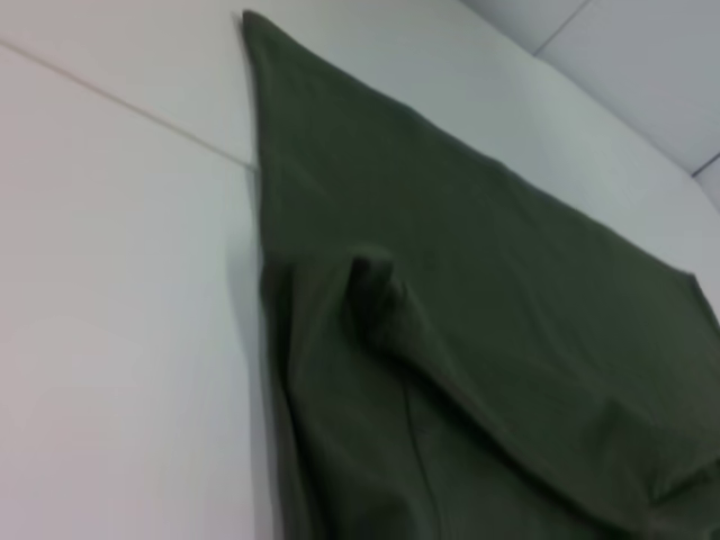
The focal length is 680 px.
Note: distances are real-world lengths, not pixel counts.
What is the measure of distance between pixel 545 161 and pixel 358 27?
0.740 ft

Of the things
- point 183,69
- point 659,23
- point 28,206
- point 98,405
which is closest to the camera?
point 98,405

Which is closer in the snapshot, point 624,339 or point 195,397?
point 195,397

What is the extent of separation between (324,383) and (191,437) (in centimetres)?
6.3

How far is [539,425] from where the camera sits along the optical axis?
13.69 inches

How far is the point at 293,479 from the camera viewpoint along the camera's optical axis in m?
0.231

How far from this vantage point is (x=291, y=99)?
40.5cm

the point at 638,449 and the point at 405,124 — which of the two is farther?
the point at 405,124

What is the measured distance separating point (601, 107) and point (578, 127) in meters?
0.205

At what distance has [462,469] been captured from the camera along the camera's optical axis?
11.40 inches

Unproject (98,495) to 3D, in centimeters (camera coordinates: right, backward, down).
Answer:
(-6.9, -18.9, 6.0)

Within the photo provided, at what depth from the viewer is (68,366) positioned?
20.7 centimetres

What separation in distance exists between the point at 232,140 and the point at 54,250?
132mm

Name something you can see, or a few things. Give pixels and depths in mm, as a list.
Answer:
- shirt (473, 339): 363 mm

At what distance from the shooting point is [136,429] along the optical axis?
209 millimetres

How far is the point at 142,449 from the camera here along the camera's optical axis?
0.206m

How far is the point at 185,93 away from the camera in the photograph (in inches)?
13.50

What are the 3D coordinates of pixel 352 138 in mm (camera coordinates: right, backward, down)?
(0, -422, -84)
